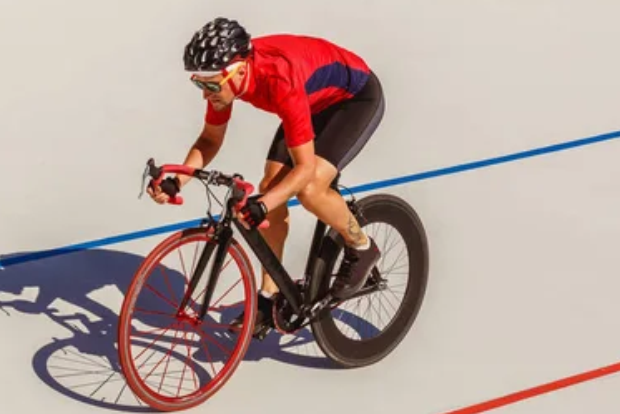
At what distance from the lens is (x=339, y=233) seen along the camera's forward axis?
10.5 meters

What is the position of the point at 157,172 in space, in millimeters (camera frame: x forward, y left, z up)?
(9550, 580, 133)

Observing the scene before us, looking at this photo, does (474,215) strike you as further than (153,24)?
No

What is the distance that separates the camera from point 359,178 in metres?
14.0

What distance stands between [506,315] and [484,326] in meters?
0.20

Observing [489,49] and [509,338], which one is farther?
[489,49]

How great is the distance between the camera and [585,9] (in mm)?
17696

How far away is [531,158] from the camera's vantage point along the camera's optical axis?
47.1 feet

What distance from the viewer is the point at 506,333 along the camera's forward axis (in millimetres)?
11684

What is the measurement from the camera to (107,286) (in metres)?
12.1

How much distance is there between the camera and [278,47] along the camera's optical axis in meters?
9.92

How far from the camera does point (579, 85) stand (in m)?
15.9

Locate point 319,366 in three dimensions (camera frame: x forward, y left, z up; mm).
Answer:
(11185, -44, -708)

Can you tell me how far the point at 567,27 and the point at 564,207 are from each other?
157 inches

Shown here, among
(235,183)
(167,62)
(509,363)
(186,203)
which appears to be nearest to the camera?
(235,183)

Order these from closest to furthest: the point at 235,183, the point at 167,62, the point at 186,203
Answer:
the point at 235,183, the point at 186,203, the point at 167,62

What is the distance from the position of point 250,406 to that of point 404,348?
3.65 feet

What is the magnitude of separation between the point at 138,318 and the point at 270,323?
912mm

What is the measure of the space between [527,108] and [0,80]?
3221 mm

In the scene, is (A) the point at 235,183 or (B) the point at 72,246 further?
(B) the point at 72,246

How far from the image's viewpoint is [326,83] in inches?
405

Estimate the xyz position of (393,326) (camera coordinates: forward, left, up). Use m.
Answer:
(11.33, -0.37, -0.54)

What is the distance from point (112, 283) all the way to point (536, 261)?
2.15 m
